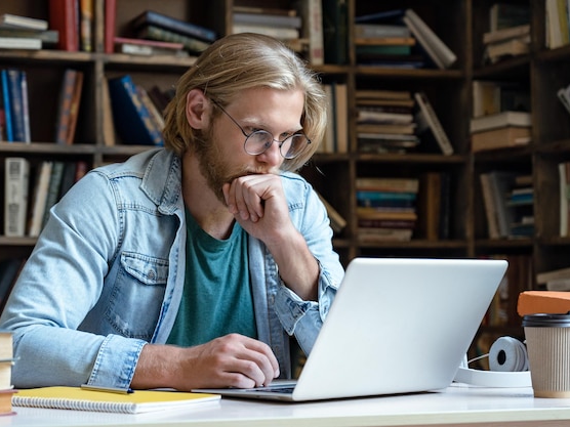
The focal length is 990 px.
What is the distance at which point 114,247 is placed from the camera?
1.82 m

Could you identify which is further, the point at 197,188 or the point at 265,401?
the point at 197,188

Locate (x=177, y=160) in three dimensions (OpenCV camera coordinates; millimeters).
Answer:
(-217, -108, 2005)

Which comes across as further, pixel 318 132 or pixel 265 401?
pixel 318 132

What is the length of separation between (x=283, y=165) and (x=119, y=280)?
1.59ft

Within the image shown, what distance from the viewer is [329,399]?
1315 millimetres

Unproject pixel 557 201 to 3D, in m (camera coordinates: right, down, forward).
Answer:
(0.98, -0.04, 3.59)

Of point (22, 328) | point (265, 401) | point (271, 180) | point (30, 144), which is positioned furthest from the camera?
point (30, 144)

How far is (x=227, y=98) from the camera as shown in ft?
6.40

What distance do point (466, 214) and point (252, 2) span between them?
1208 mm

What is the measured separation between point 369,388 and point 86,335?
452 millimetres

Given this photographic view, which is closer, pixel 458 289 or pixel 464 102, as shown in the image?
pixel 458 289

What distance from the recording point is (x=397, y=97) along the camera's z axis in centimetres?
394

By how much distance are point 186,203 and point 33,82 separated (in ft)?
6.25

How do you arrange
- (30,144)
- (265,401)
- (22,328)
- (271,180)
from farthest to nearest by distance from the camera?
(30,144), (271,180), (22,328), (265,401)

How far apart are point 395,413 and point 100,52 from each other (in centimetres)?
262

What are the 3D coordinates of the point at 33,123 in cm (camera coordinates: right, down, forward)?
(-95, -34, 371)

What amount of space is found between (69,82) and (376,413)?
2.65m

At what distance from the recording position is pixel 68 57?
348cm

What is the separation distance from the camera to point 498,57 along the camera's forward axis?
3.80 meters

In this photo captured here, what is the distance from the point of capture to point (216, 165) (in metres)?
1.95

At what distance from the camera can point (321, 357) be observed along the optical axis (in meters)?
1.26

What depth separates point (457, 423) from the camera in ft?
3.86
